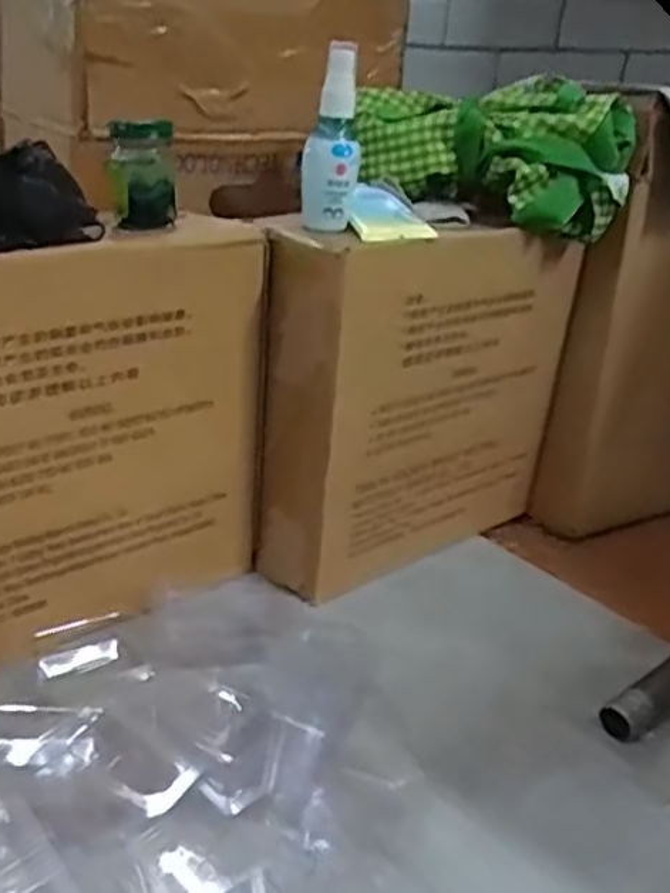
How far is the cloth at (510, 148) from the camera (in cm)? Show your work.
Edges: (356, 105), (629, 177)
Actual size ≈ 22.1 cm
Apparent size = √((629 - 356)² + (177 - 105)²) = 282 px
Focal length ≈ 880 px
Depth = focal length · actual size / apparent size = 880 · 22.1 / 282 = 69.0 cm
